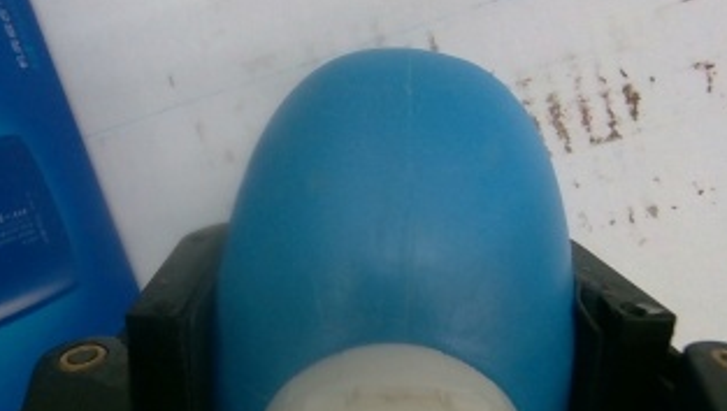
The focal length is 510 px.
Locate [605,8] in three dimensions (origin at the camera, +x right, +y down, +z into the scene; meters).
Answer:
(0.107, -0.088, 0.238)

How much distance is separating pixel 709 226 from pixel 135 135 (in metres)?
0.286

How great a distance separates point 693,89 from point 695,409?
0.736 feet

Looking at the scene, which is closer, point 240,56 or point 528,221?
point 528,221

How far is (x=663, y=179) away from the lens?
25.3cm

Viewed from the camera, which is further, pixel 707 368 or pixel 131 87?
pixel 131 87

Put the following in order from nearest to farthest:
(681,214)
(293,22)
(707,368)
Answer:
1. (707,368)
2. (293,22)
3. (681,214)

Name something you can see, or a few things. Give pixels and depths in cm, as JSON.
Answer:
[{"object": "clamped bottle", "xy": [393, 235], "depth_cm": 7.3}]

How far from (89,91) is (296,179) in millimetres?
211

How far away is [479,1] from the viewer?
0.775ft

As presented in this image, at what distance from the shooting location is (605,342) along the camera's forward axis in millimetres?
77

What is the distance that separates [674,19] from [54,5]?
11.28 inches

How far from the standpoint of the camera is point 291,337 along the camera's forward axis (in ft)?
0.231

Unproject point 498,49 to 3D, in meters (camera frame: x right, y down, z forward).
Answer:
(0.061, -0.071, 0.240)

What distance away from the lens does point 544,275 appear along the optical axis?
0.080 meters

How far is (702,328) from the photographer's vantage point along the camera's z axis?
269 mm

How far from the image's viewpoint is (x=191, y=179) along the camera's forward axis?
0.250 metres

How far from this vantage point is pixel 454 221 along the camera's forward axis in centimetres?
7.5
